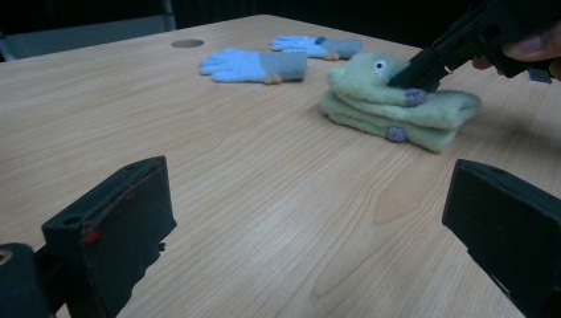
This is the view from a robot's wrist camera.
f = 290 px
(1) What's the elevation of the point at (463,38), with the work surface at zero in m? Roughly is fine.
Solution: Relative to the work surface, the height of the point at (463,38) is 0.08 m.
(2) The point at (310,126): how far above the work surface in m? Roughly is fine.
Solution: Measured up from the work surface, the point at (310,126) is at 0.00 m.
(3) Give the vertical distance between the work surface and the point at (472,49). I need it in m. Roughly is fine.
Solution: Relative to the work surface, the height of the point at (472,49) is 0.07 m.
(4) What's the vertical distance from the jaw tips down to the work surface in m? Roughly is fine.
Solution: The tool tip's height over the work surface is 0.05 m.
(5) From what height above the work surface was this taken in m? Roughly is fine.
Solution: The lens's height over the work surface is 0.13 m.
